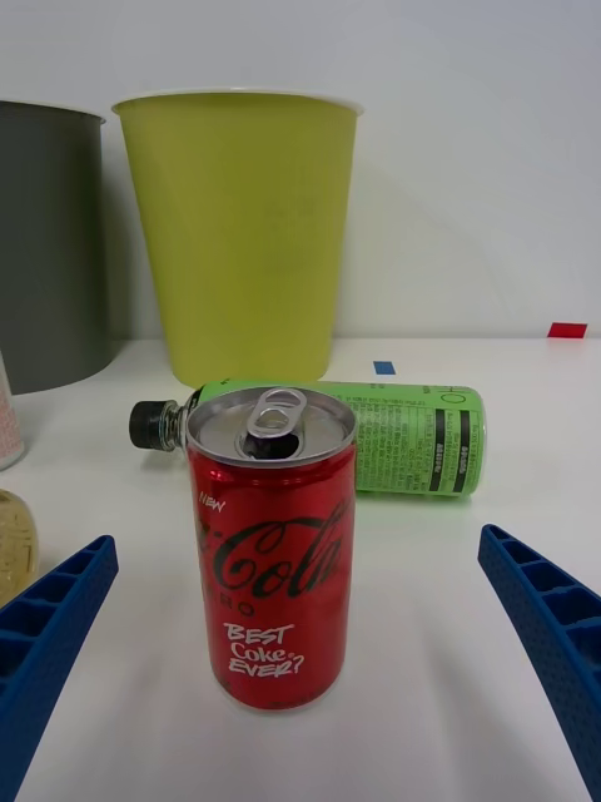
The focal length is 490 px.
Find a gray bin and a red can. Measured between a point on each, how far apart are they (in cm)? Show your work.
Gray bin: pixel (50, 237), depth: about 40.4 cm
Red can: pixel (273, 545), depth: about 13.9 cm
Difference in the image plane: about 26.6 cm
Depth difference = 40.4 - 13.9 = 26.5 cm
Straight-line distance = sqrt(difference in the image plane^2 + depth difference^2) = sqrt(26.6^2 + 26.5^2) = 37.5 cm
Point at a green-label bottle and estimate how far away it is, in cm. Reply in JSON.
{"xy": [376, 435], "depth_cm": 26.5}
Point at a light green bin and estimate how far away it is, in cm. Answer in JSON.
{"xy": [244, 232], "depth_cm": 36.8}
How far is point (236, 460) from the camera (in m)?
0.132
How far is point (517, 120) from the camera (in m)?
0.490
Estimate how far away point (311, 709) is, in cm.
17.5
